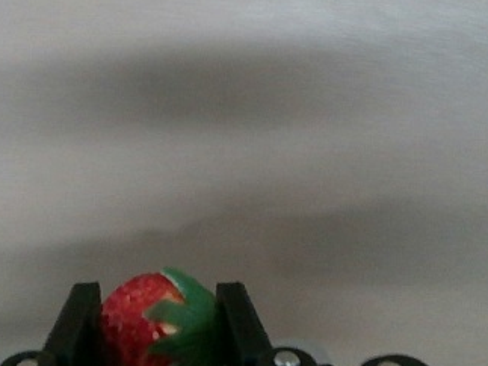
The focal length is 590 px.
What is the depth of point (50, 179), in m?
0.220
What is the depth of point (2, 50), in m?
0.219
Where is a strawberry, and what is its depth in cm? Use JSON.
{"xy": [160, 353], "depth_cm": 12.8}
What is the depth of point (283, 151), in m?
0.207
